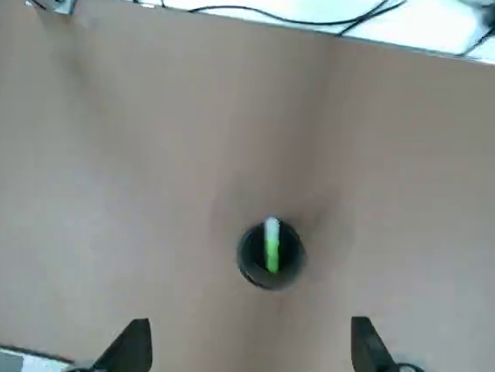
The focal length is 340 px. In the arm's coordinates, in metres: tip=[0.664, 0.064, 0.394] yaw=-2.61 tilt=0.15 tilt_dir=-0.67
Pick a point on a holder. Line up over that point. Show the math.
Holder: at (290, 254)
Where the gripper would land: (281, 243)
Error right in the image: about 0.013 m
Error up in the image: about -0.016 m
Image right, in the arm's axes = (cos(yaw), sin(yaw)) = (cos(-2.61), sin(-2.61)) = (-0.862, -0.507)
Image up, in the arm's axes = (-sin(yaw), cos(yaw)) = (0.507, -0.862)
Move = error right * image right + error up * image up = 0.013 * (-0.862, -0.507) + (-0.016) * (0.507, -0.862) = (-0.019, 0.007) m
New position = tip + move = (0.664, 0.064) + (-0.019, 0.007) = (0.645, 0.071) m
Distance to move = sqrt((-0.019)^2 + 0.007^2) = 0.02025 m
Lined up before the move (within 0.02 m)? 0.02025 >= 0.02, so no
